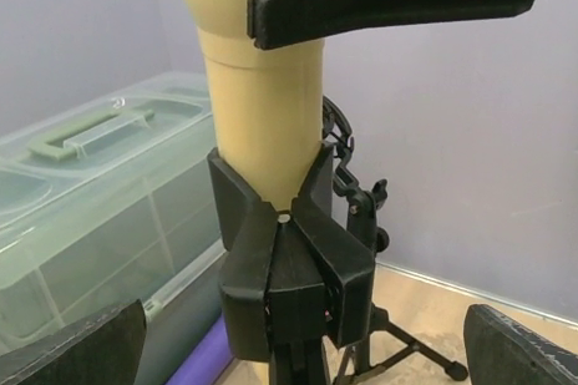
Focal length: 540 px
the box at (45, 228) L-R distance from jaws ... Left 186 mm
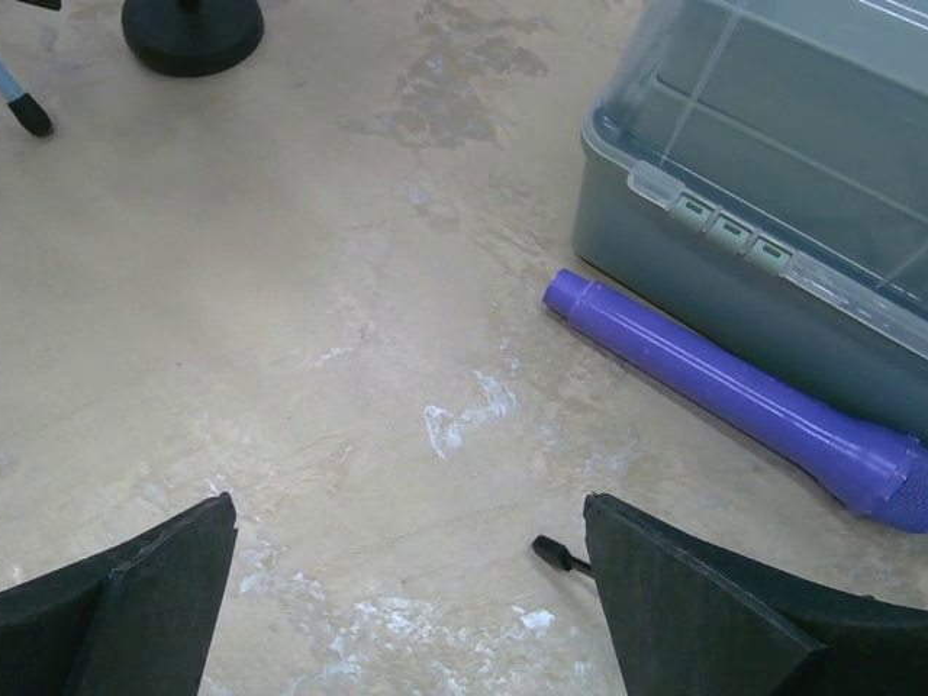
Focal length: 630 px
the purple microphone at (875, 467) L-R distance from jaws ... Right 232 mm
